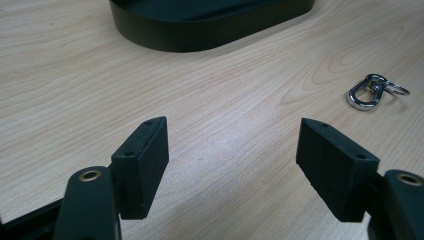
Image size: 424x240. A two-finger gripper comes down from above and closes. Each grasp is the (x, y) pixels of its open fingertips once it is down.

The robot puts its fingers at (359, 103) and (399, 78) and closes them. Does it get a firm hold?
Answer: No

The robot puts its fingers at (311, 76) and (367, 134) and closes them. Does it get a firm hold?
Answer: No

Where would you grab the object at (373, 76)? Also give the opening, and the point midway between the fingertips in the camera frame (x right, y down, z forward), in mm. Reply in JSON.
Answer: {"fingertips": [[352, 66], [406, 120]], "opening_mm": 68, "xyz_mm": [147, -26, 192]}

